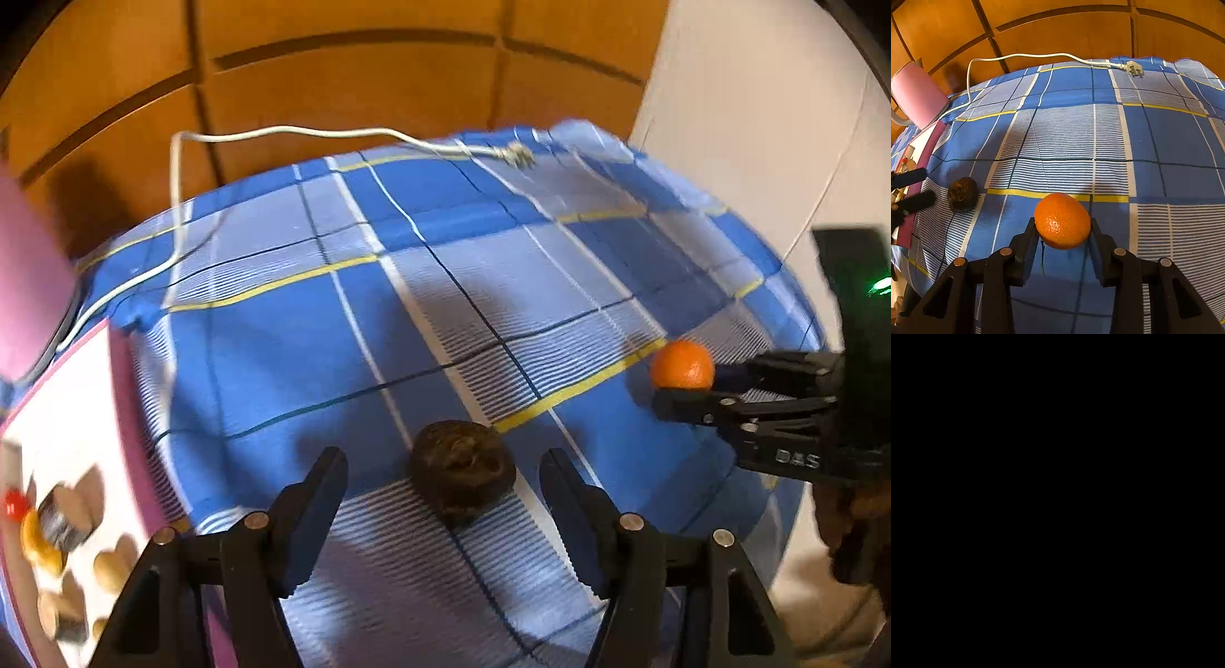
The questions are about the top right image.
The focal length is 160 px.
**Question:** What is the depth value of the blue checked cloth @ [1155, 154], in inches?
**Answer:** 6.3

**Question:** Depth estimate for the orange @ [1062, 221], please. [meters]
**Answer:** 0.091

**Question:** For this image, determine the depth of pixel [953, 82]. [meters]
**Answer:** 0.441

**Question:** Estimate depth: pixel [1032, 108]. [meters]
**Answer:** 0.258

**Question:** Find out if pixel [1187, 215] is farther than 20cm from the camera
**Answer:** no

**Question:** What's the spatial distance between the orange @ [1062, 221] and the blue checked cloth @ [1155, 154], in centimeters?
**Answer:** 13.9

